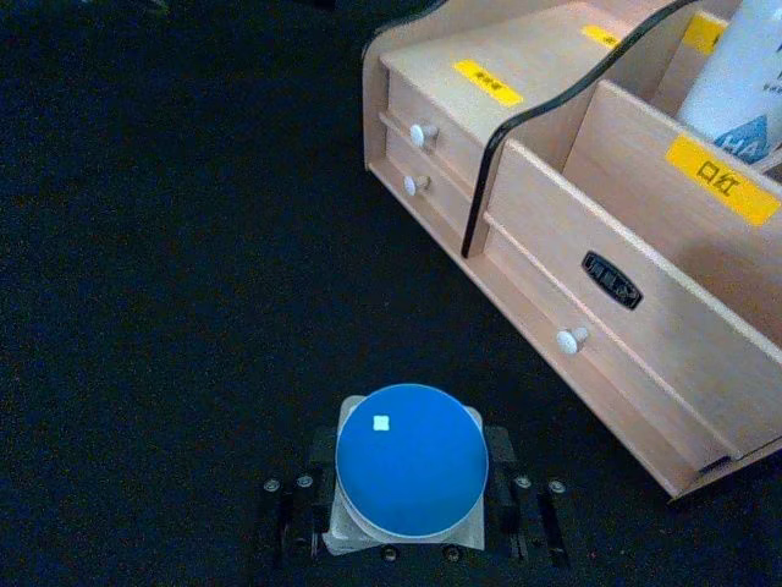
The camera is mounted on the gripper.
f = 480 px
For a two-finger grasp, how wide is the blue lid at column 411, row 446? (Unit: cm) 4.7 cm
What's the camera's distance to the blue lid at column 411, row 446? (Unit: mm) 152 mm
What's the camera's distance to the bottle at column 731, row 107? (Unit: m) 0.198 m
